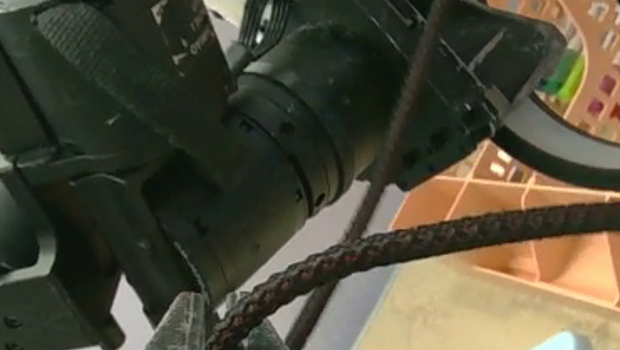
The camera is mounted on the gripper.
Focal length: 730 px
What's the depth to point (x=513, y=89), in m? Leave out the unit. 0.296
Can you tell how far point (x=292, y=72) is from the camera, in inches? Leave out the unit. 10.0
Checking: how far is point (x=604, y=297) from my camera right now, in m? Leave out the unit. 0.542
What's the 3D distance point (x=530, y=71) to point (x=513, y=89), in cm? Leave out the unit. 1.8
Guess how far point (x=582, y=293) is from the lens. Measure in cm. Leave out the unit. 55.9
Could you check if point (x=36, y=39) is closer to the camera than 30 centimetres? yes
